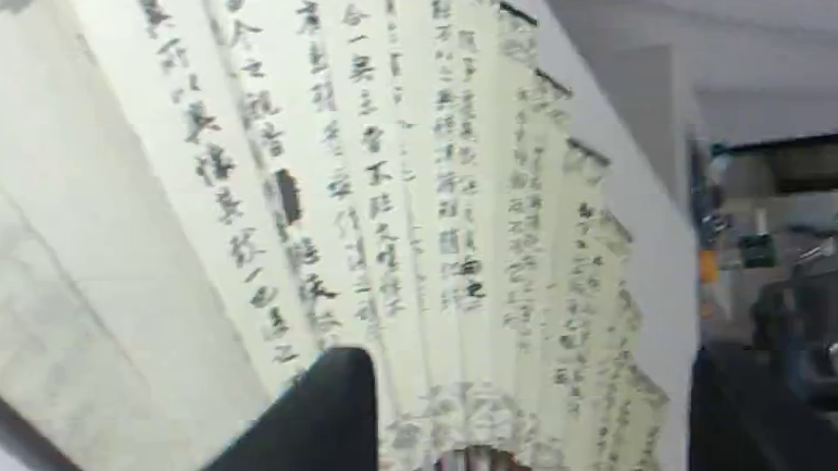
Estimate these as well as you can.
How close are the fingertips to the fan at pixel x=213, y=162, distance-wise? Give it in m.

0.133 meters

